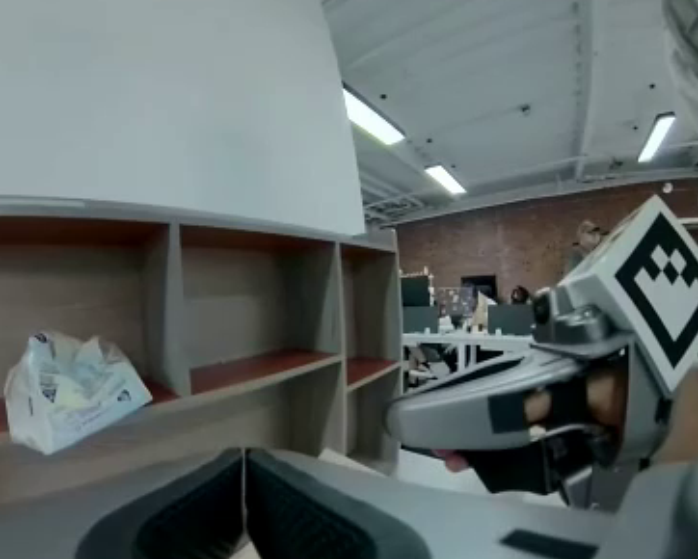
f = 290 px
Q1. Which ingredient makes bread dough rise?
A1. Yeast

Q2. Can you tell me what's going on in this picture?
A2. A hand-held gripper with a black and white marker is seen beside a shelf unit holding a crumpled plastic bag, with an office-like room and a brick wall behind.

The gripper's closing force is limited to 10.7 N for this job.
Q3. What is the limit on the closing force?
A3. 10.7 N

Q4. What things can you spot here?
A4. Shelf unit, plastic bag, gripper, square marker, desks, ceiling lights, brick wall

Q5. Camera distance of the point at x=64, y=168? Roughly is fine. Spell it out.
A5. ten inches

